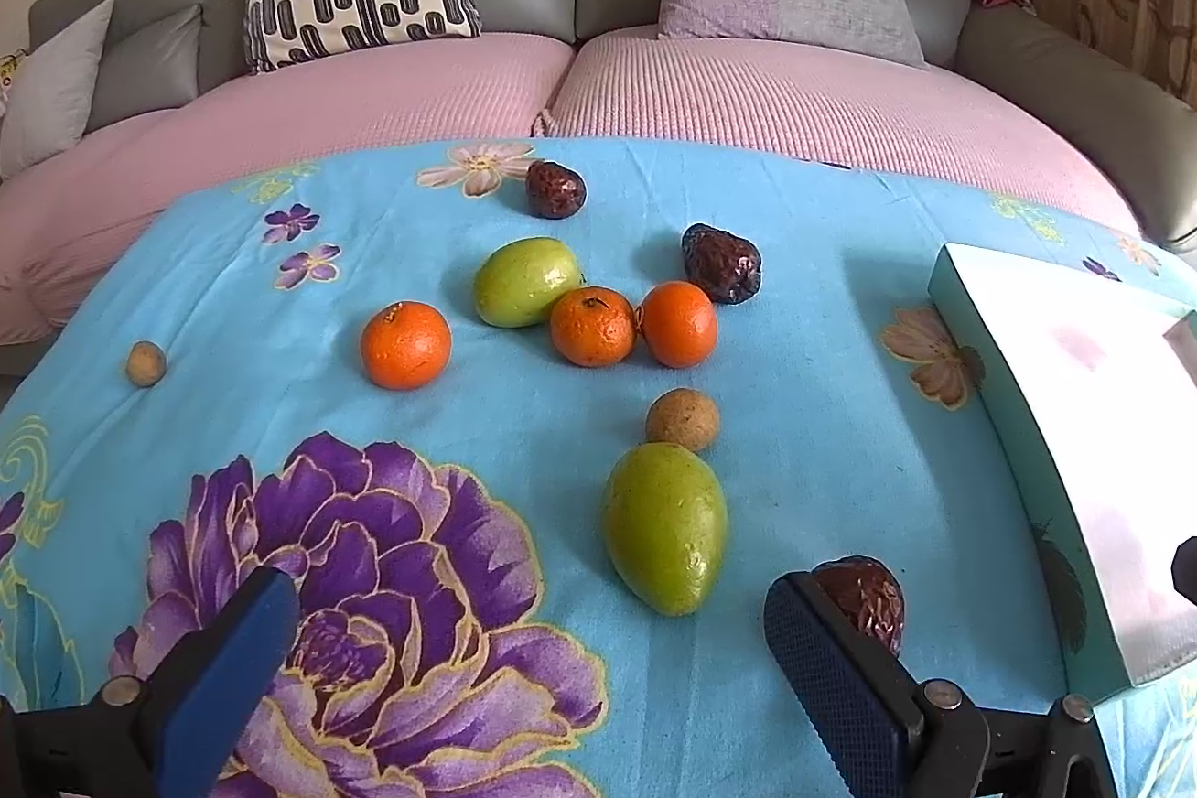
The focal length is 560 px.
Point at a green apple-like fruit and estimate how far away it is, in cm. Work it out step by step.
Pixel: (519, 285)
Endpoints: (484, 320), (562, 243)
Apparent size = √((562 − 484)² + (320 − 243)²) = 110 px
True size ≈ 5.0 cm
Depth = focal length × true size ÷ apparent size = 560 × 5.0 ÷ 110 = 25.5 cm
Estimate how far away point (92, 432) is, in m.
0.226
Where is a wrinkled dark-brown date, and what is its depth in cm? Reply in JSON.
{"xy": [860, 586], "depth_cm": 13.5}
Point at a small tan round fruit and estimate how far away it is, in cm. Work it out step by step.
Pixel: (682, 416)
Endpoints: (648, 410), (719, 426)
Apparent size = √((719 − 648)² + (426 − 410)²) = 73 px
True size ≈ 2.6 cm
Depth = focal length × true size ÷ apparent size = 560 × 2.6 ÷ 73 = 19.9 cm
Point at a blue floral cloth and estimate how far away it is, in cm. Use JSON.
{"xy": [483, 751], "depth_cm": 13.7}
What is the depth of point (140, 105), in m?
0.899
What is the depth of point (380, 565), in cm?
17.7
